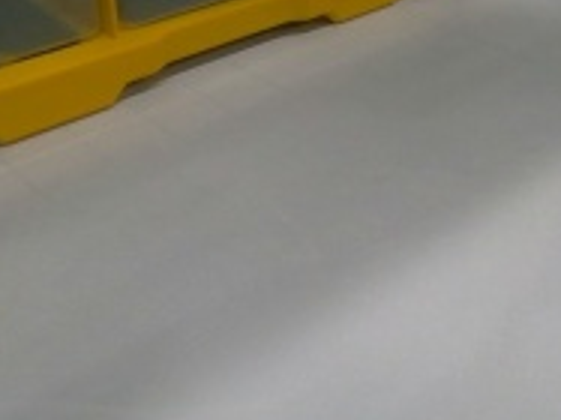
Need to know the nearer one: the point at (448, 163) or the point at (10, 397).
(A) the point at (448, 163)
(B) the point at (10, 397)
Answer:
(B)
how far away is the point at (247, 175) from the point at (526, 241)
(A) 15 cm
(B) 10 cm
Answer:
(B)
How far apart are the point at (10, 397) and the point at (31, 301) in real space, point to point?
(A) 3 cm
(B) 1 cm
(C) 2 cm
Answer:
(A)
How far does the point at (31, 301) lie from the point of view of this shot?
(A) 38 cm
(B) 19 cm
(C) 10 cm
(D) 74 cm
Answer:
(B)
